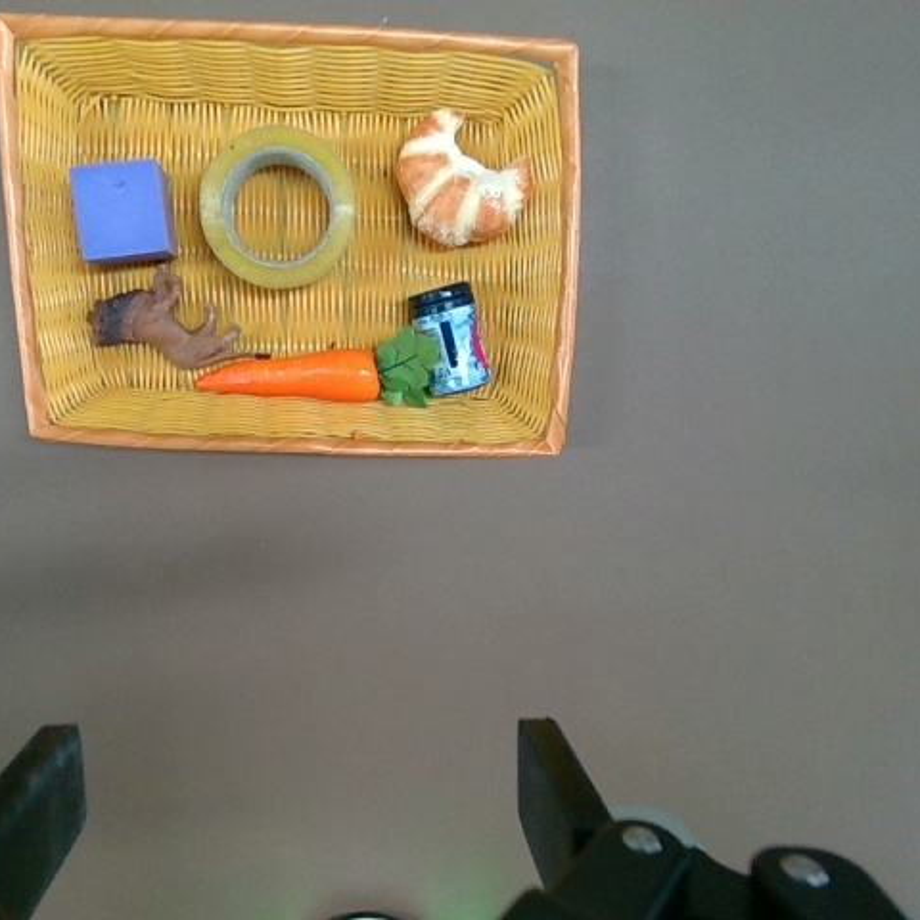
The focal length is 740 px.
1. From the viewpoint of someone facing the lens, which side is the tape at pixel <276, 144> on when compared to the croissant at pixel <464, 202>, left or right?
Right
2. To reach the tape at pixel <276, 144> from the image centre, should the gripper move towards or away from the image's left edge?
Towards
